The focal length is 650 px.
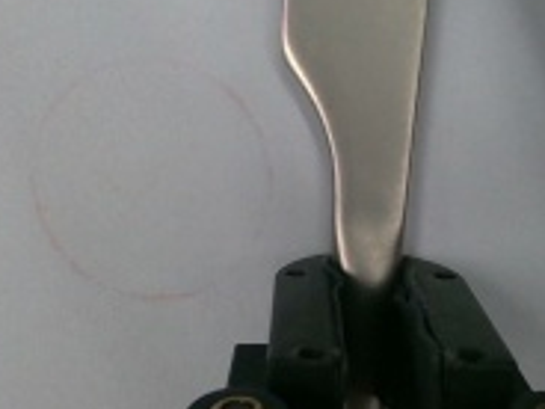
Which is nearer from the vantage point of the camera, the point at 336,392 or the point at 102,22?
the point at 336,392

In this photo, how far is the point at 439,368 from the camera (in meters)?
0.066

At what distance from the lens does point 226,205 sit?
0.331 feet

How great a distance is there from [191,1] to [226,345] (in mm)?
53

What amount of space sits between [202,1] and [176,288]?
4.4cm

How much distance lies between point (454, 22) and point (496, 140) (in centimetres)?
1.8

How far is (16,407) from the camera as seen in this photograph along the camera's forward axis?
0.108 m

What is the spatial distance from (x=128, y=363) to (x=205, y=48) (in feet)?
0.169

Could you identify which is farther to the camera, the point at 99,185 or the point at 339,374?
the point at 99,185

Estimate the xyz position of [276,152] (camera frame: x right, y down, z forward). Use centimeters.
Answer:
(0.1, -0.8, 10.0)

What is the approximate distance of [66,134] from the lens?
0.102 meters

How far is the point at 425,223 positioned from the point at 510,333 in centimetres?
2.4

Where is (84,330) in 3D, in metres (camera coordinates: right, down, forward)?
(-0.031, 0.021, 0.105)

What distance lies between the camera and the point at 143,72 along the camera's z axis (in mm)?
100

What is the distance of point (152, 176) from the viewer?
0.101 metres

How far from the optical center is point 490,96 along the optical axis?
96 millimetres

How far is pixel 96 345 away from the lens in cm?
10.5

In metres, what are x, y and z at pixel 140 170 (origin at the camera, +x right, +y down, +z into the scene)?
(-0.020, -0.005, 0.101)

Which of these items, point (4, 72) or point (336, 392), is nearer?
point (336, 392)

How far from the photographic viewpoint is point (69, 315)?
4.13 inches

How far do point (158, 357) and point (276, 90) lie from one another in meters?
0.047
